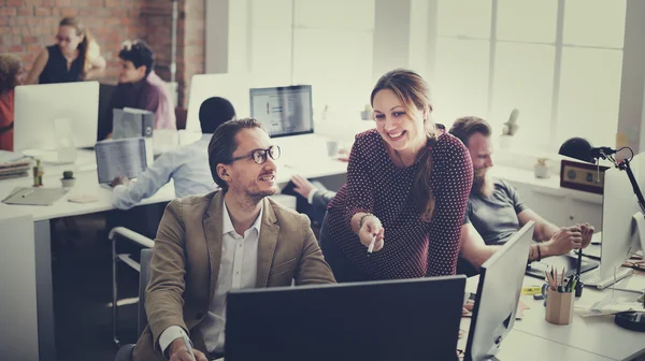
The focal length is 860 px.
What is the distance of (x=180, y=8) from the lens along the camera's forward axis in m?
6.94

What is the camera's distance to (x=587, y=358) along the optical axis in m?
2.56

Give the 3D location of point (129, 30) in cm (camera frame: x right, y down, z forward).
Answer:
(-164, -128, 730)

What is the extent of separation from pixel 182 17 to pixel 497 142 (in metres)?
2.92

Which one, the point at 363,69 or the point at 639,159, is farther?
the point at 363,69

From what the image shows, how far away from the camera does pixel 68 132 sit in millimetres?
4871

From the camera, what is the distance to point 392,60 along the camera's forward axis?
5.65m

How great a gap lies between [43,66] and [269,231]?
14.5 ft

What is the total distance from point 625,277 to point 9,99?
379 centimetres

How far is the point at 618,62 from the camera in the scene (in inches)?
186

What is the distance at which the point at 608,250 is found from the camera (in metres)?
2.90

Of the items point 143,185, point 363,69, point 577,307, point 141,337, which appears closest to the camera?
point 141,337

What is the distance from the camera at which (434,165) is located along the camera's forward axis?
2.99m

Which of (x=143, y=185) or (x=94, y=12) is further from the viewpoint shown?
(x=94, y=12)

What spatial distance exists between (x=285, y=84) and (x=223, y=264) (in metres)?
4.34

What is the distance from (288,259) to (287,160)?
276 cm

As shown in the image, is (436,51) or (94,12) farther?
(94,12)

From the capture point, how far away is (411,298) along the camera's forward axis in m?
1.79

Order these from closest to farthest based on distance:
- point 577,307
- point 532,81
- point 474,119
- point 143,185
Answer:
point 577,307, point 474,119, point 143,185, point 532,81

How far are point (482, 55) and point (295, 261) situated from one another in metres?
3.12

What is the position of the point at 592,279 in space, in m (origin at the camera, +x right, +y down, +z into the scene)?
(1.04, 0.38, 3.30)

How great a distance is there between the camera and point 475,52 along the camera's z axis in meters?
5.42

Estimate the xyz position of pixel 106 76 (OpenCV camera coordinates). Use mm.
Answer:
(-1834, -883, 7301)
